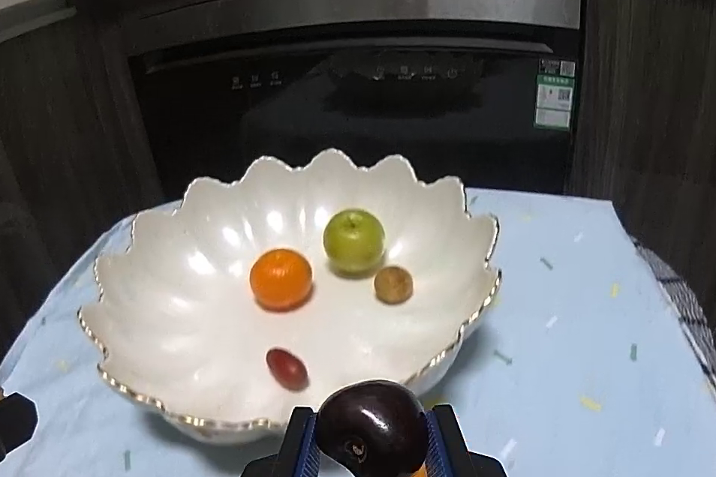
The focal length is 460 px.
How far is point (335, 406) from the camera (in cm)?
10.9
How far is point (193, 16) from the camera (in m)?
0.470
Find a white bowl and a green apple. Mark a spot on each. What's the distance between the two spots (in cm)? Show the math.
White bowl: at (178, 325), depth ≈ 32.6 cm
Green apple: at (353, 237), depth ≈ 33.8 cm
Offset in the image plane ≈ 14.7 cm
Depth offset = 33.8 - 32.6 = 1.2 cm
Total distance = √(offset in the image plane² + depth offset²) = √(14.7² + 1.2²) = 14.7 cm
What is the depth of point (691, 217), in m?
0.509
